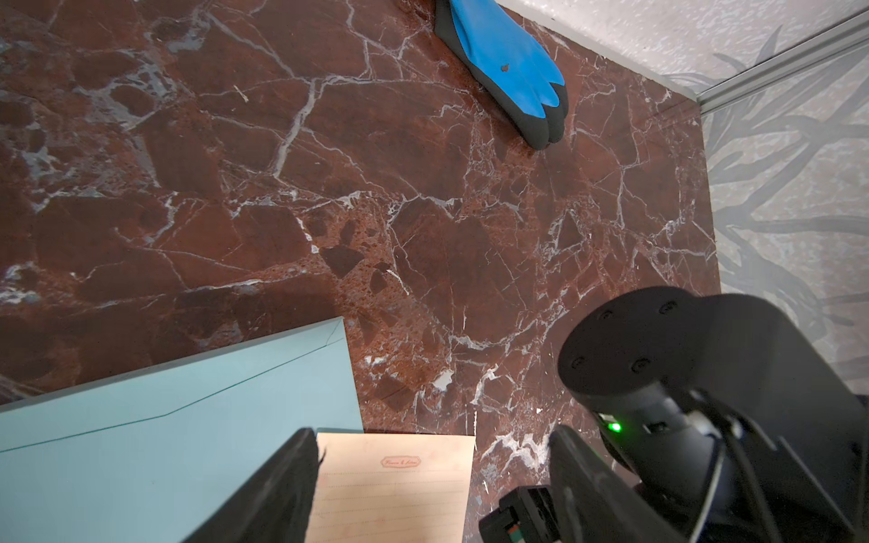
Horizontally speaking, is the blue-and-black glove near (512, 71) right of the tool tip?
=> yes
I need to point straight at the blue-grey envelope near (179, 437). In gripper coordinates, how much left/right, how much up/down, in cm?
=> The gripper should go 15.2 cm to the left and 7.9 cm down.
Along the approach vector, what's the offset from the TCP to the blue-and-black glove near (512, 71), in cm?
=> Looks like 28.9 cm.
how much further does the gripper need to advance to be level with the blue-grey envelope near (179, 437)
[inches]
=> Something like 2.3 in.
